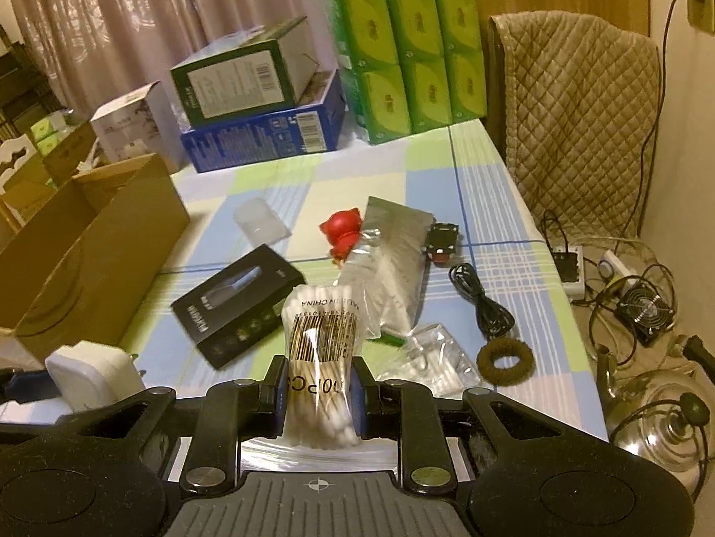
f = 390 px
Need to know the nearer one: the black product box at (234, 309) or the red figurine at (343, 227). The black product box.
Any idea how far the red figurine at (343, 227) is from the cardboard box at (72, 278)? 31.2 cm.
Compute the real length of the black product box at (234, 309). 12.5 cm.
